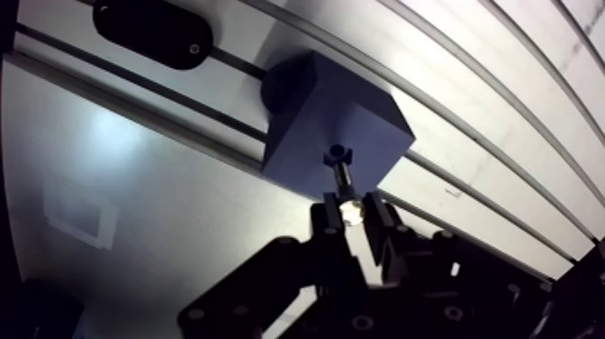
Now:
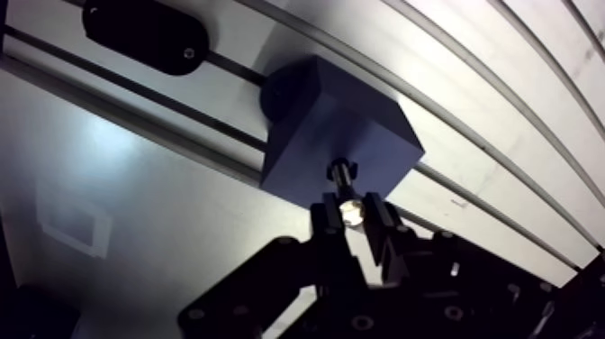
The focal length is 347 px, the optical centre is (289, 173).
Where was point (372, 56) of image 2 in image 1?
[366, 51]
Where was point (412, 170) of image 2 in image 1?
[405, 159]
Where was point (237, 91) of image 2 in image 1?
[239, 85]
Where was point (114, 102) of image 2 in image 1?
[122, 96]
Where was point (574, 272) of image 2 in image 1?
[570, 264]
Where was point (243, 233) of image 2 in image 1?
[245, 222]
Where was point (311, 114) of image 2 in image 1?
[309, 103]
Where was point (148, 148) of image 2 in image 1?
[153, 139]
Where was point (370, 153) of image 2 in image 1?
[364, 140]
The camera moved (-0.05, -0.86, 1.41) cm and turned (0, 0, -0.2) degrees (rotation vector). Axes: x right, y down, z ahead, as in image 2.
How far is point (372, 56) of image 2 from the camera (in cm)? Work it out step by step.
In image 1: (366, 51)
Lens distortion: too large to triangulate
Depth: about 23.1 cm
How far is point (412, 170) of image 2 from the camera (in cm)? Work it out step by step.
In image 1: (405, 159)
Lens distortion: too large to triangulate
Depth: about 28.9 cm
